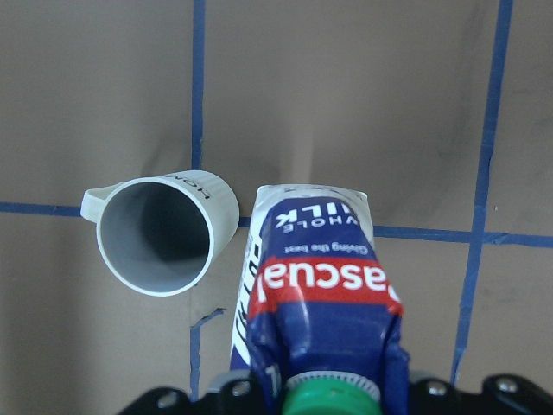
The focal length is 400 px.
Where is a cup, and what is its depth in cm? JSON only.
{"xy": [164, 226], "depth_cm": 37.0}
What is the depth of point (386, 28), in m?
0.322
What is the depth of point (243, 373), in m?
0.118
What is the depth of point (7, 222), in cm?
39.7
